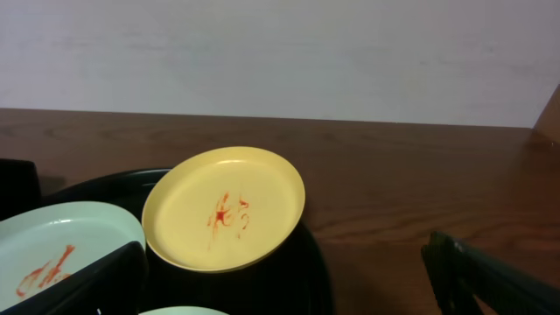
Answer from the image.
Give your best guess for how wide the yellow plate at column 224, row 205 is. Use mm. Answer in a sentence.
=> The real-world width of the yellow plate at column 224, row 205 is close to 174 mm.
What's the distance from my viewpoint to the black tray at column 281, row 285? Use mm. Answer in a sentence.
=> Judging by eye, the black tray at column 281, row 285 is 262 mm from the camera.
